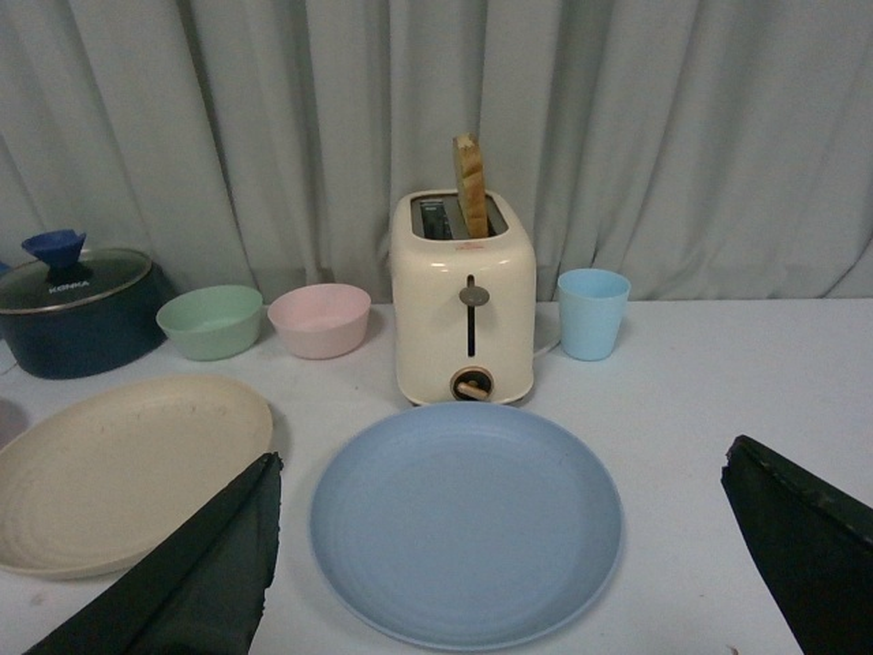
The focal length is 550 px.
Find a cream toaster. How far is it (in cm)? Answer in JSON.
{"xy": [465, 292], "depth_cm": 44.4}
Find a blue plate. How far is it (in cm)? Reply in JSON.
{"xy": [465, 519], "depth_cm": 41.0}
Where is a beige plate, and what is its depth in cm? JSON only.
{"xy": [98, 483], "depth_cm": 45.0}
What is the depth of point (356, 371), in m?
0.600
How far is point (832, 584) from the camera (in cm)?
7.4
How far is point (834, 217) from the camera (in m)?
0.643
